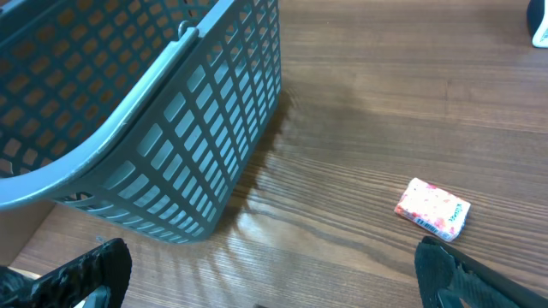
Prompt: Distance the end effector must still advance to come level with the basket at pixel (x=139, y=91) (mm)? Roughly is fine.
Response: The basket at pixel (x=139, y=91) is 111 millimetres ahead.

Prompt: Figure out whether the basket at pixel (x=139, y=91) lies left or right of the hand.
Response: Left, judging by the image.

